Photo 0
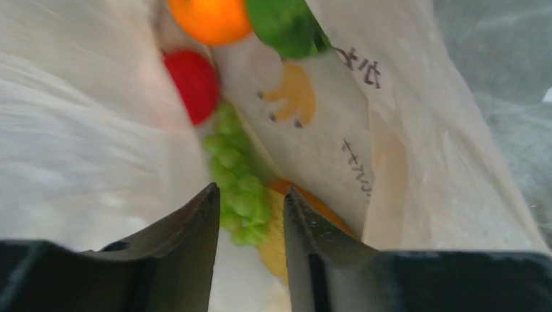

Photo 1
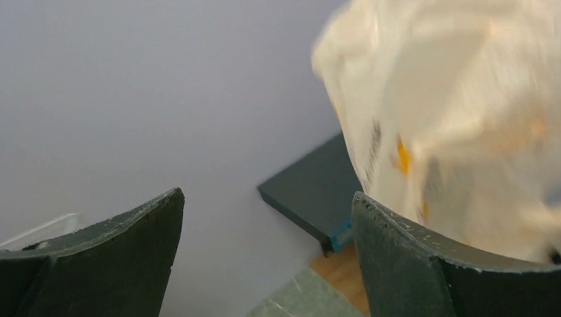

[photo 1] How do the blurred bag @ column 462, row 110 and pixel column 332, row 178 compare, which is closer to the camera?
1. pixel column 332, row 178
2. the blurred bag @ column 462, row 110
2
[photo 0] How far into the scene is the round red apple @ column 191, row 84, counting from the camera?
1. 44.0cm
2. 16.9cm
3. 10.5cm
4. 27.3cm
4
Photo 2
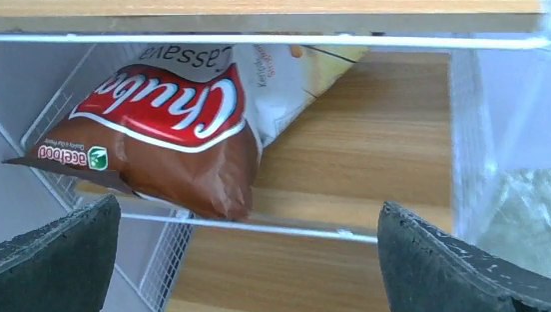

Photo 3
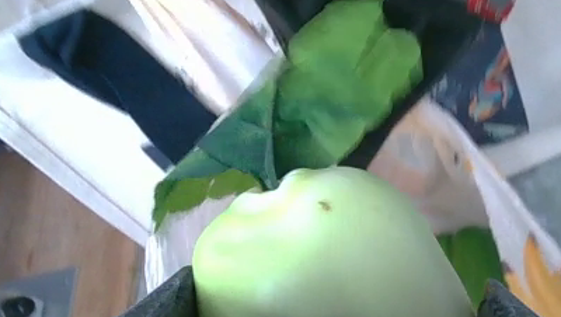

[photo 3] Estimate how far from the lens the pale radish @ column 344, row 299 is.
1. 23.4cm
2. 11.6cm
2
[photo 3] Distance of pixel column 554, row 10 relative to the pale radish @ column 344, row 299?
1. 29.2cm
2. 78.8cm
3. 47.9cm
1
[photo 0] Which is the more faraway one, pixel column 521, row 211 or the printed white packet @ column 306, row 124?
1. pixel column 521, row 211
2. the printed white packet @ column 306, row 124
2
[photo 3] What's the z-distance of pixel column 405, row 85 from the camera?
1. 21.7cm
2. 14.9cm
1
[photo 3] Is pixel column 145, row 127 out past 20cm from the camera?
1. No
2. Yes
2
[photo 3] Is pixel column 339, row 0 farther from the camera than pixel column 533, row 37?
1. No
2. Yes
1
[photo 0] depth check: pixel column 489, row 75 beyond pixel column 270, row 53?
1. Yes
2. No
2
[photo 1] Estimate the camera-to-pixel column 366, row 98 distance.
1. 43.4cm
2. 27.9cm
2
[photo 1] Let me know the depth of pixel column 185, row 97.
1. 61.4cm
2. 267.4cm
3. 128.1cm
1
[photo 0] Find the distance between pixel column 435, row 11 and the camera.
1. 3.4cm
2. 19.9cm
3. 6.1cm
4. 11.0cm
2
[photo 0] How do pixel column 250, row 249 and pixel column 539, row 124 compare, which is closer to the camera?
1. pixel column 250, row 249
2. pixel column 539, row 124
2
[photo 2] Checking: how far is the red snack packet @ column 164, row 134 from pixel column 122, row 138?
2.8cm
